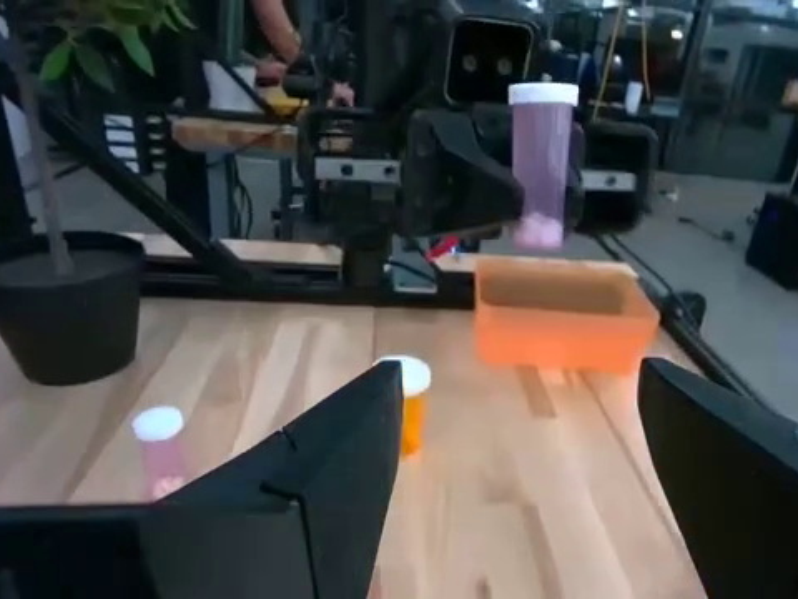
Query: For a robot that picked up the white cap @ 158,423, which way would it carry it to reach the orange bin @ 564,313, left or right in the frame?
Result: Right
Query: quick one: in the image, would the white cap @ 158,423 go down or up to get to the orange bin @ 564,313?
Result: Up
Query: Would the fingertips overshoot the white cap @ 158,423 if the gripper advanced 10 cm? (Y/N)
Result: N
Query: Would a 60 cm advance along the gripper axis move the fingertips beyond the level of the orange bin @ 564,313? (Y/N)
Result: Y
